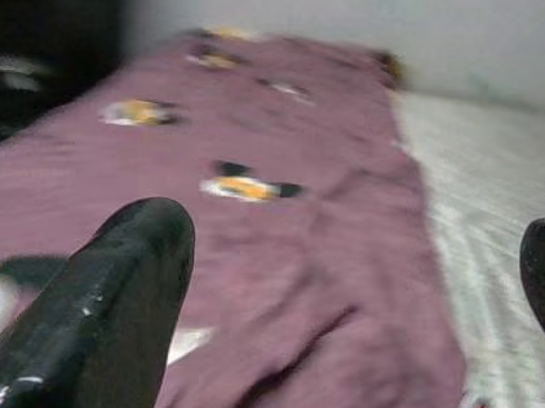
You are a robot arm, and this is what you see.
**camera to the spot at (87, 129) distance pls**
The z-distance from the camera to the spot at (87, 129) is 0.842 metres.

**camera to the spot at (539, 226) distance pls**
The z-distance from the camera to the spot at (539, 226) is 0.094 metres.

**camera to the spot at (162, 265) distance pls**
The z-distance from the camera to the spot at (162, 265) is 0.087 metres.

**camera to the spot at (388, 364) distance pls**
The z-distance from the camera to the spot at (388, 364) is 0.365 metres.

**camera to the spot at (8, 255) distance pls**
The z-distance from the camera to the spot at (8, 255) is 0.514 metres.

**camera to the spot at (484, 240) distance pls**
The z-distance from the camera to the spot at (484, 240) is 0.669 metres.

